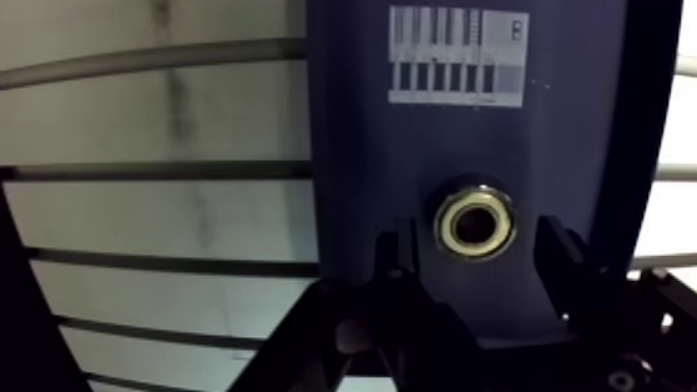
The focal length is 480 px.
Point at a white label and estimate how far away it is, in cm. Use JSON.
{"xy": [458, 54], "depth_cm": 16.6}
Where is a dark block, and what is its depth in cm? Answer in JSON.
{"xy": [365, 111], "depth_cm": 17.6}
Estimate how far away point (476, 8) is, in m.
0.159
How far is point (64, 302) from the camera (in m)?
0.229
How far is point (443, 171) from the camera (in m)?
0.186
